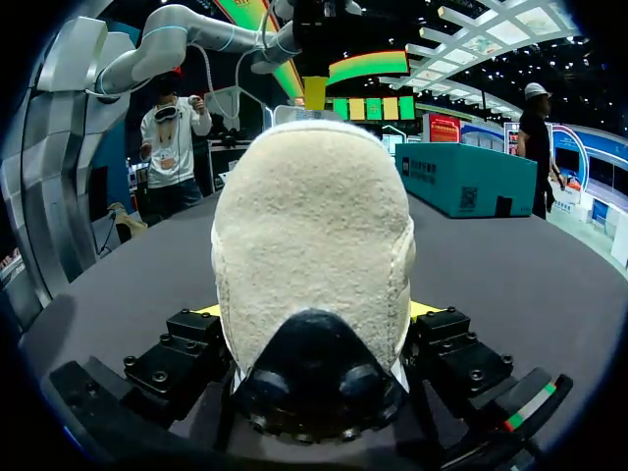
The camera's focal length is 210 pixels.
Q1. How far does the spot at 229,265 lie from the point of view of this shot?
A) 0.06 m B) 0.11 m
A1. A) 0.06 m

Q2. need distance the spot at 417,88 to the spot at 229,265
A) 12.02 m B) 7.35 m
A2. B) 7.35 m

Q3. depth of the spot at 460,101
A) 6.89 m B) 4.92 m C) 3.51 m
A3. B) 4.92 m

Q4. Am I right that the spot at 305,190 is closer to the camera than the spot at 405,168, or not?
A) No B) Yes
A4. B) Yes

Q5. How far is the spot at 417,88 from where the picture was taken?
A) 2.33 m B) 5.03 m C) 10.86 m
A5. B) 5.03 m

